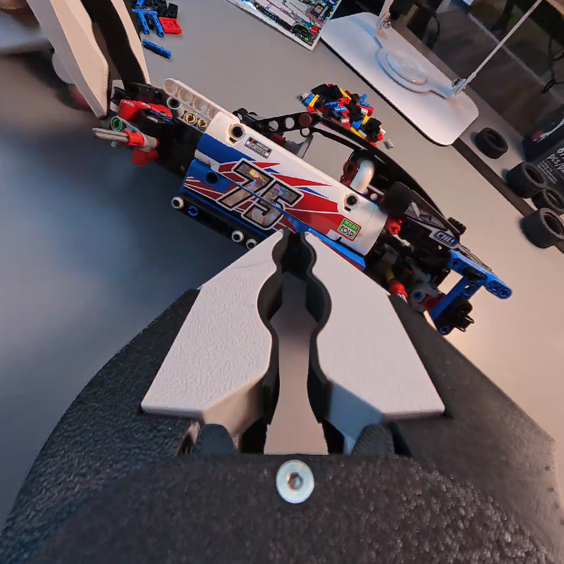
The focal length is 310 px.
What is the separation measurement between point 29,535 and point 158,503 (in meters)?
0.020

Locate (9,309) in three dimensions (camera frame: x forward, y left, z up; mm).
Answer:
(165, 136, -13)

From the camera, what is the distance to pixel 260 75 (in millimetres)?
302

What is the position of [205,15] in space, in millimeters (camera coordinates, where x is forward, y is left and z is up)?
(312, 78, 278)

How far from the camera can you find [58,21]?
0.494 feet

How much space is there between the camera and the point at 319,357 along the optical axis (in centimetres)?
7.6

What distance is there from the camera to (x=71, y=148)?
8.20 inches

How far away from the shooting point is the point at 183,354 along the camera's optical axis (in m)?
0.078

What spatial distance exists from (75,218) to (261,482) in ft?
0.649

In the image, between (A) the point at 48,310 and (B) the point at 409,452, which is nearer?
(B) the point at 409,452

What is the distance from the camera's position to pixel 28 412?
153 millimetres

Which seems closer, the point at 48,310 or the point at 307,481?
the point at 307,481

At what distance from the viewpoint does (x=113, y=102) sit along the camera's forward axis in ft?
0.563

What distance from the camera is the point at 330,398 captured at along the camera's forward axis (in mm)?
72

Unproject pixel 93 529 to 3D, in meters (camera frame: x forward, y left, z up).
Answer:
(0.048, 0.026, -0.035)

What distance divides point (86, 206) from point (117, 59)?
99mm

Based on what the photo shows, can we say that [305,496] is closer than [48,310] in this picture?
Yes

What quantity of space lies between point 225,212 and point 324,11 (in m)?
0.419

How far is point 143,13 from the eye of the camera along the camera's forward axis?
274 millimetres

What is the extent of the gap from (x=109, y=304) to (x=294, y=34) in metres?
0.362

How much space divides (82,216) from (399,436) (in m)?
0.207
